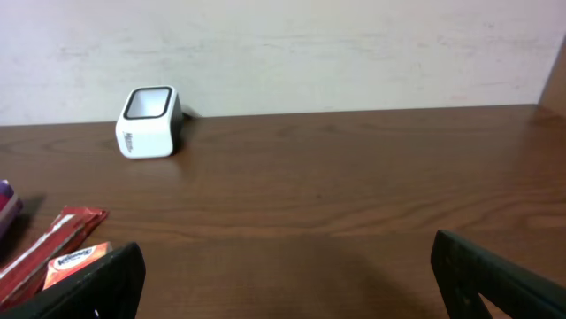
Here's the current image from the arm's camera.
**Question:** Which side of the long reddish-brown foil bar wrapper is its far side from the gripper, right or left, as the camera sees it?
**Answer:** Left

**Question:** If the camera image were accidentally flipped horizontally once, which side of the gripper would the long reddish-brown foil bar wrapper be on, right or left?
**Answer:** Right

